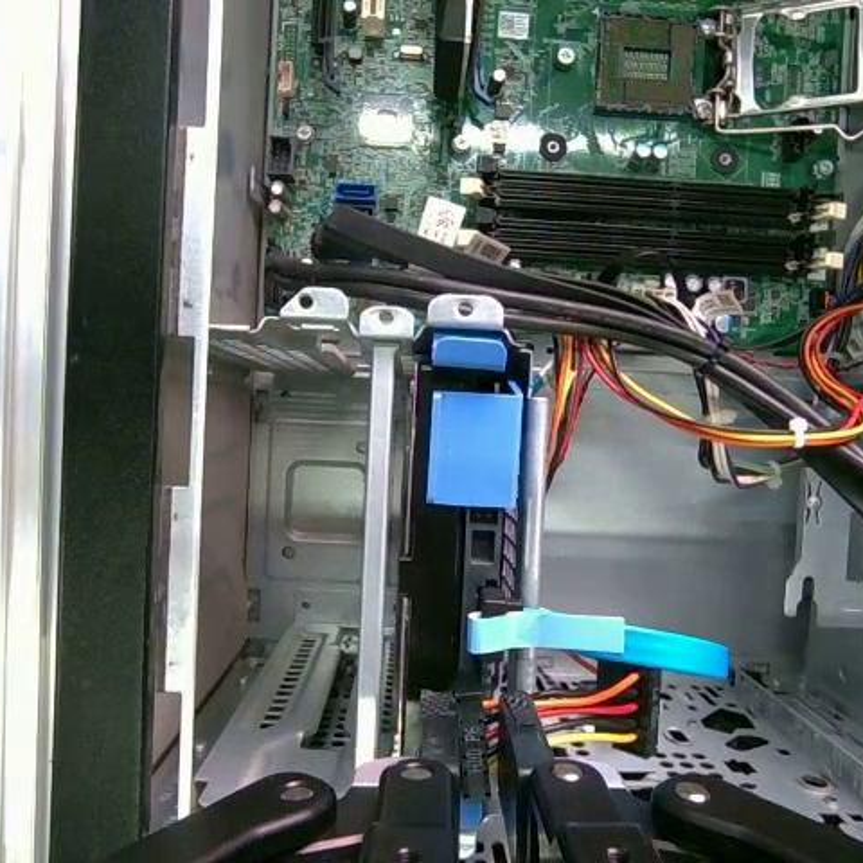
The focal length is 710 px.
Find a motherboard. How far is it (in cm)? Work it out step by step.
Position in the image: (554, 121)
Edges: (271, 121), (835, 185)
Span in pixels = √((835 - 271)² + (185 - 121)²) = 568 px
Physical span ≈ 24.4 cm
Depth = focal length · physical span / span in pixels = 710 · 24.4 / 568 = 30.5 cm
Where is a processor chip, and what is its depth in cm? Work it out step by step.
Position in the image: (646, 62)
Edges: (597, 63), (694, 66)
Span in pixels = √((694 - 597)² + (66 - 63)²) = 97 px
Physical span ≈ 4.2 cm
Depth = focal length · physical span / span in pixels = 710 · 4.2 / 97 = 30.7 cm
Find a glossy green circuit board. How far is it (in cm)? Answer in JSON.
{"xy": [383, 133], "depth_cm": 29.8}
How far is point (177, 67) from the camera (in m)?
0.145
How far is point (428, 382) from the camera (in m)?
0.166
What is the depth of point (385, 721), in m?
0.168
